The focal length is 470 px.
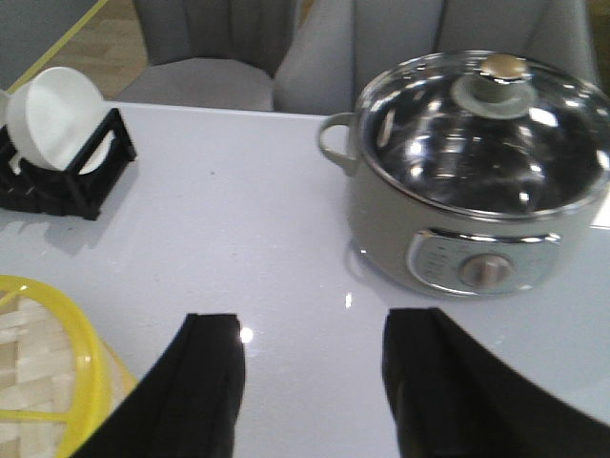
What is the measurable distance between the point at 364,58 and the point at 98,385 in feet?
2.051

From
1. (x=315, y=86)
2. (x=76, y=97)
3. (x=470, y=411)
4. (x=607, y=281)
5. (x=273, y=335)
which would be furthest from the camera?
(x=315, y=86)

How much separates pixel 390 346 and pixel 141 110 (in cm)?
68.3

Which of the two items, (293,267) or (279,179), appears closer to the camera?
(293,267)

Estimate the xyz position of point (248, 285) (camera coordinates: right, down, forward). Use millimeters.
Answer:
(-57, 72, 498)

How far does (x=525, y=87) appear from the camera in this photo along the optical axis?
0.420 meters

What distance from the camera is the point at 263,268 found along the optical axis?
513 millimetres

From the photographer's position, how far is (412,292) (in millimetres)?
487

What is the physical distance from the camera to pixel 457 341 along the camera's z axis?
0.310 ft

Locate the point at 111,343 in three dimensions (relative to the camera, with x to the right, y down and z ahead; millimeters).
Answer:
(-185, 122, 459)

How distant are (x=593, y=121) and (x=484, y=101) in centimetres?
10.8

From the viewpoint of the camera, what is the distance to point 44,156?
19.70 inches

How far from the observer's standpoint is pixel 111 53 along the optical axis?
2414 millimetres

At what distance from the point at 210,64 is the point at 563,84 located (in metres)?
1.065

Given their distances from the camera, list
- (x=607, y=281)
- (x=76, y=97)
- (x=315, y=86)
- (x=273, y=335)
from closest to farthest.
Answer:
(x=273, y=335) < (x=607, y=281) < (x=76, y=97) < (x=315, y=86)

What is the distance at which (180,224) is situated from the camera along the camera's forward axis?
557 millimetres

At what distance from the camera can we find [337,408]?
41.2 centimetres

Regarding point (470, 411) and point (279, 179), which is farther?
point (279, 179)

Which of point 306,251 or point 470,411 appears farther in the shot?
point 306,251

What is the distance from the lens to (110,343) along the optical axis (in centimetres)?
46.0

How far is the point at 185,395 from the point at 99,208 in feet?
1.789

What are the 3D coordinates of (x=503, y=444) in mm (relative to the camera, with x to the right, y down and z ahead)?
(29, 33, 68)

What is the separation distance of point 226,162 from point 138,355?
10.84 inches
